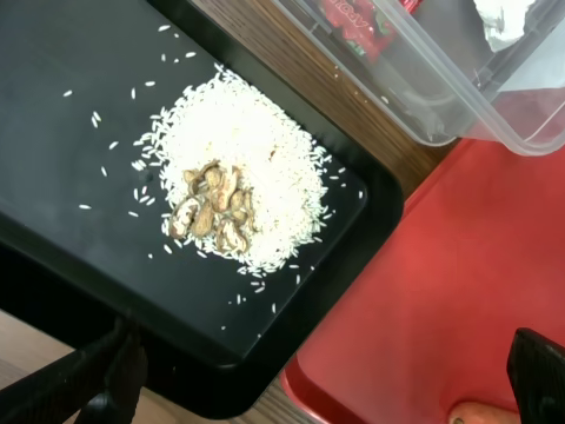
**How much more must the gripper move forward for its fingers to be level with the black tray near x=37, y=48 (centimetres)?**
15.9

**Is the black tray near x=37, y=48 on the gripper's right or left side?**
left

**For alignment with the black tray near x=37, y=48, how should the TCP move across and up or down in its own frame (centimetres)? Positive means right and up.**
-16.2, 6.2

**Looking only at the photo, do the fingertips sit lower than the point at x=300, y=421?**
no

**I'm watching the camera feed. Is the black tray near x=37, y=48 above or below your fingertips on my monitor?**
above

